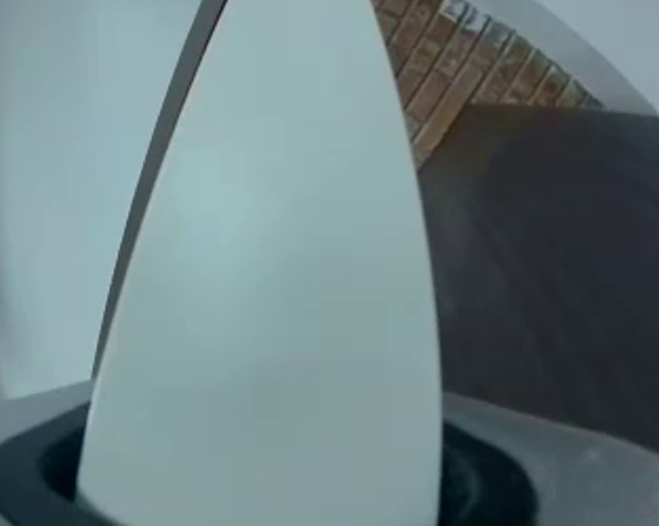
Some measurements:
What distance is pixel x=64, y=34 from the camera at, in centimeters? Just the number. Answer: 63.8
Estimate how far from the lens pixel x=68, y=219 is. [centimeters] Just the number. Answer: 100.7
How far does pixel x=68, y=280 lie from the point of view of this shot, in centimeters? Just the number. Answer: 119.2
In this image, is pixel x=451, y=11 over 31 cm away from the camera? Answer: yes
